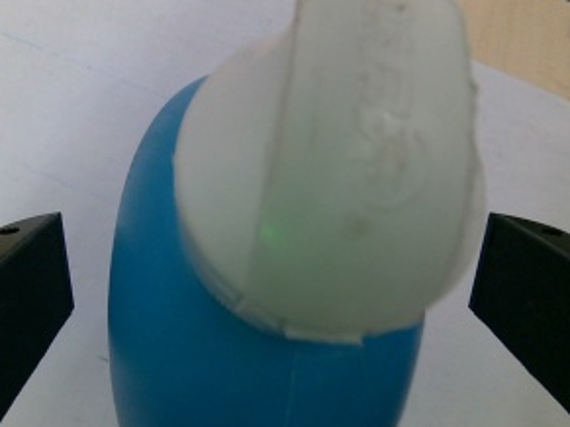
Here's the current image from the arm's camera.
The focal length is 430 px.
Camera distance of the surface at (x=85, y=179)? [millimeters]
Approx. 224 mm
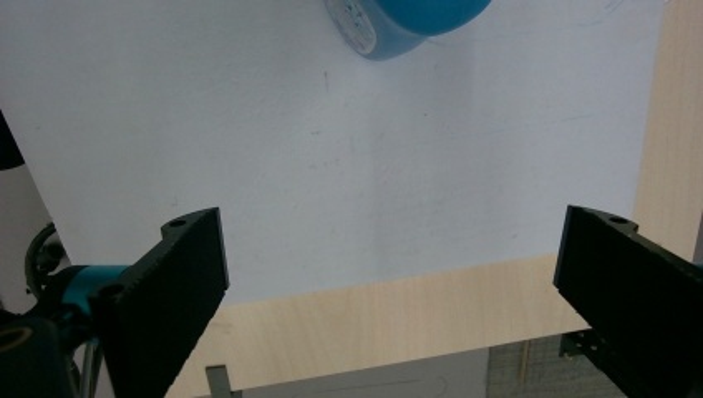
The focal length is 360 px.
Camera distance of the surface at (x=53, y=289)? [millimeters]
Approx. 69 mm
